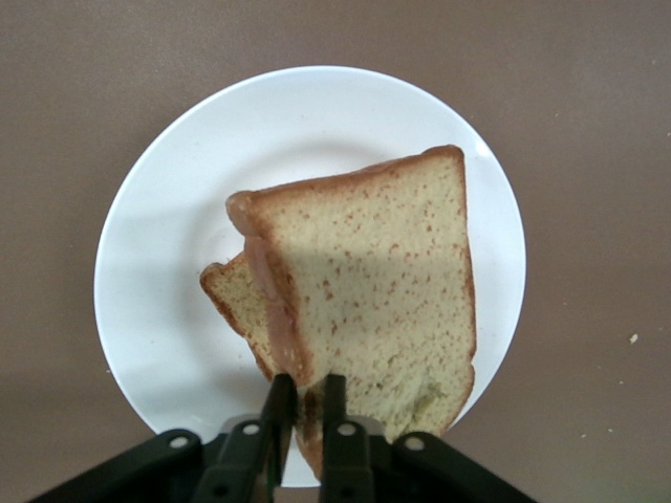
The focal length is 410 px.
Comparing the plate seen at (167, 262) and the slice seen at (377, 284), the more distant object is the plate.
From the plate seen at (167, 262) to the slice seen at (377, 284) it is 10.6cm.
The camera sees the crust seen at (305, 396) at a depth of 15.3cm.
Out of pixel (476, 274) and pixel (633, 286), the one further from the camera is pixel (633, 286).
